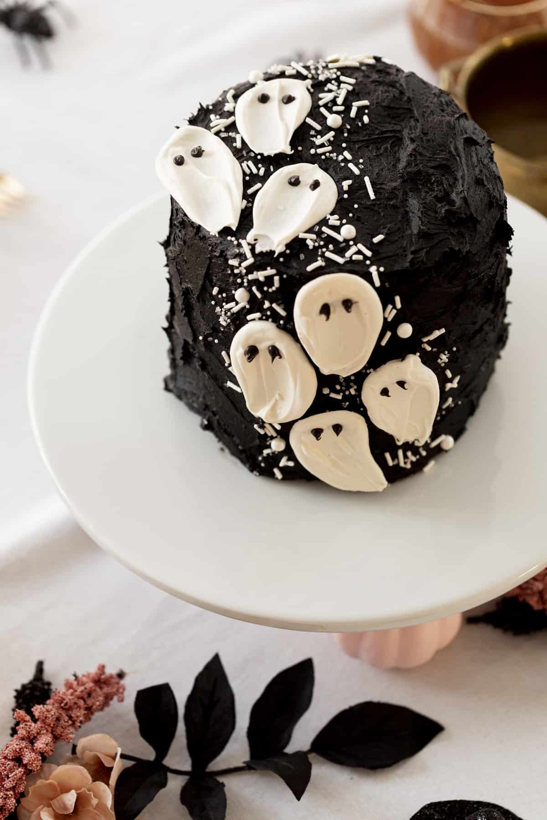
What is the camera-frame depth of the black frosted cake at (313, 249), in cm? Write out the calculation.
Edge pixels: (340, 57), (340, 490)
Physical span across the line of sight ~ 18.4 cm
Span in the image = 490 - 57 = 433 px
Focal length ~ 1650 px
Depth = focal length * physical span / span in the image = 1650 * 18.4 / 433 = 70.1 cm
